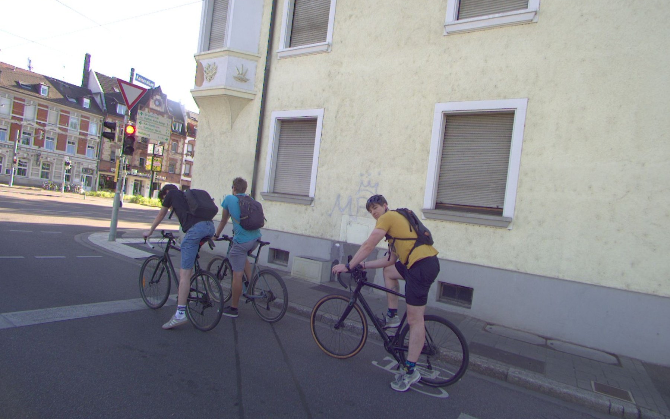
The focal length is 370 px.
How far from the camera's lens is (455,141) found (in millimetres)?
6775

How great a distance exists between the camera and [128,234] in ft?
38.8

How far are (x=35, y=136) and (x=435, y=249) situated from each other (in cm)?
6047

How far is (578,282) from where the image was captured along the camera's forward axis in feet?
18.2

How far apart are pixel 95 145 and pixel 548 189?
6242 centimetres

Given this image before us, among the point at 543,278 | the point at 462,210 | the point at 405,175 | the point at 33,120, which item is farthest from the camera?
the point at 33,120

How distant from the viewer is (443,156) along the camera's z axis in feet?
22.5

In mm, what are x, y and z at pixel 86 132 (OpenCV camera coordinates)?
(-35619, -10619, 53089)

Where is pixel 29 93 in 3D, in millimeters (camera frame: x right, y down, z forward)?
(-38796, -14232, 47105)

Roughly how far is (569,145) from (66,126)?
61.6m

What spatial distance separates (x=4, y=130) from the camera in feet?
149

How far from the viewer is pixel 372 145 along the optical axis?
24.6 feet

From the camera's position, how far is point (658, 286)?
505 cm

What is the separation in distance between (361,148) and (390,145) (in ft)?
2.13

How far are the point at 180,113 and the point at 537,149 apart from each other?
72.4 m

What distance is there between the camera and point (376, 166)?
7408 mm

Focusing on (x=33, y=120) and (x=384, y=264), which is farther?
(x=33, y=120)

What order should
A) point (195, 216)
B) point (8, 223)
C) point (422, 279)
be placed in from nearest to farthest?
point (422, 279), point (195, 216), point (8, 223)

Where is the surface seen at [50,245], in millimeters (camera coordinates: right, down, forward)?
(-6651, 800, 8601)

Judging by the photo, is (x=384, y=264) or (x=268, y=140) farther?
(x=268, y=140)

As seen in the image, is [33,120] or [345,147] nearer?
[345,147]

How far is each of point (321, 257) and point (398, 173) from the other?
2.38 meters

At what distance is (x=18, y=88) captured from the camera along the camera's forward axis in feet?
152
